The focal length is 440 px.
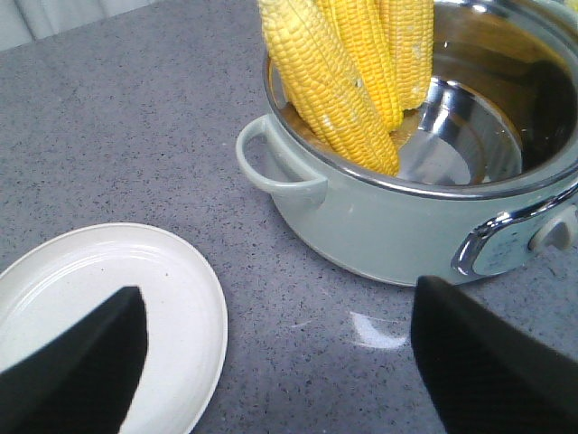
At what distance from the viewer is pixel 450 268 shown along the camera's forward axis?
0.306 meters

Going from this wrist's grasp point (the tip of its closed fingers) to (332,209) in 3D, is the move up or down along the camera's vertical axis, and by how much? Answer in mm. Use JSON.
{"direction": "up", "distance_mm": 23}

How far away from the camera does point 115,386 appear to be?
0.090 meters

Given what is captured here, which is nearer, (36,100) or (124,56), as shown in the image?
(36,100)

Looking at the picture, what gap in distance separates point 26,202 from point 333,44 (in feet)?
1.076

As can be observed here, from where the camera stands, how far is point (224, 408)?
319mm

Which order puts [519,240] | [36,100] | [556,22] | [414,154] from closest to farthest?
1. [519,240]
2. [556,22]
3. [414,154]
4. [36,100]

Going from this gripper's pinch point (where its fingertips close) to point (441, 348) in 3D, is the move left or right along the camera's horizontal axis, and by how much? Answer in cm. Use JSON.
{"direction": "right", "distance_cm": 3.4}

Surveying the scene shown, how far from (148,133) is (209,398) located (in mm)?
289

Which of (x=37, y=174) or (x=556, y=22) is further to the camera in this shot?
(x=37, y=174)

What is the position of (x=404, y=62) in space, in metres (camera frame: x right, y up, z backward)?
(0.104, 0.112, -0.371)

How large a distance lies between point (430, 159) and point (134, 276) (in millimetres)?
280

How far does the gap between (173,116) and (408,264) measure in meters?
0.310

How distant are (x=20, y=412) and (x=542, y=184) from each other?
0.277 metres

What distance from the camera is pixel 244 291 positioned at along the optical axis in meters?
0.371

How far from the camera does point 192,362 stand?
32.9cm

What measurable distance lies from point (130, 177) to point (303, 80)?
23.7 centimetres

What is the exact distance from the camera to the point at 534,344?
3.30 inches

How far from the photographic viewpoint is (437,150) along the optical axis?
41.9cm

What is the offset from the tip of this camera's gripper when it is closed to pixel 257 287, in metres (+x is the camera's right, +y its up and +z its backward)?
(-0.018, -0.044, -0.252)

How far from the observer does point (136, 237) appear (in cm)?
38.0

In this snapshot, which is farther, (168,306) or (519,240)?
(168,306)

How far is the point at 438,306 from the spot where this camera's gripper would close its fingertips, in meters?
0.041

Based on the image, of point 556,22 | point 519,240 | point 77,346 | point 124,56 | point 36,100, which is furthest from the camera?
point 124,56

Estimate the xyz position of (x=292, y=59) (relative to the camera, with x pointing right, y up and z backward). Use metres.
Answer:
(0.008, 0.086, -0.277)

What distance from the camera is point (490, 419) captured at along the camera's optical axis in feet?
0.252

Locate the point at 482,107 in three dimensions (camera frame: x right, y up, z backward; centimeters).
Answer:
(18.4, 8.2, -40.6)
